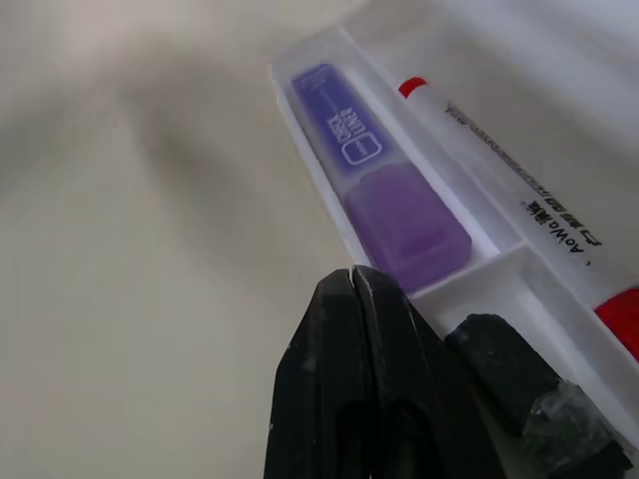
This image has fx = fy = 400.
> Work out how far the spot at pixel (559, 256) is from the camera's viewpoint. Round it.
I'd estimate 10 cm.
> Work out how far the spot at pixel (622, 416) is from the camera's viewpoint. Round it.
I'd estimate 8 cm.
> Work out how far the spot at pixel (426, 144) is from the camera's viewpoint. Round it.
I'd estimate 13 cm.
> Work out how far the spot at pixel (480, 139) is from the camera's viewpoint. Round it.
I'd estimate 13 cm.
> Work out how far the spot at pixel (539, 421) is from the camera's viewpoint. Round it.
I'd estimate 7 cm.
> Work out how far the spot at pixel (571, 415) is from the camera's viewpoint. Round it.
I'd estimate 7 cm.
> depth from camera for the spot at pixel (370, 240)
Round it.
Estimated at 11 cm.
